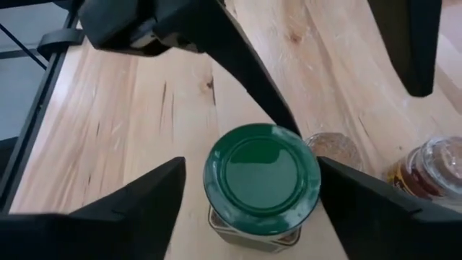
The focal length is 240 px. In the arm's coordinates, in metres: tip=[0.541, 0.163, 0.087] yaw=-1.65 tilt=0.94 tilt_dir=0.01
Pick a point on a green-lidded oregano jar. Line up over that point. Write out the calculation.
Green-lidded oregano jar: pixel (261, 180)
Where the gripper would land: (253, 169)
Offset right in the picture ≈ 0.003 m
Offset up in the picture ≈ -0.012 m
Picture right, in the arm's axes = (cos(yaw), sin(yaw)) = (cos(-1.65), sin(-1.65)) = (-0.079, -0.997)
Picture up, in the arm's axes = (-sin(yaw), cos(yaw)) = (0.997, -0.079)
Move = offset right × picture right + offset up × picture up = 0.003 × (-0.079, -0.997) + (-0.012) × (0.997, -0.079) = (-0.012, -0.002) m
New position = tip + move = (0.541, 0.163) + (-0.012, -0.002) = (0.529, 0.161) m
Distance to move = √((-0.012)² + (-0.002)²) = 0.012 m
Lined up already (within 0.02 m)? 0.012 < 0.02, so yes
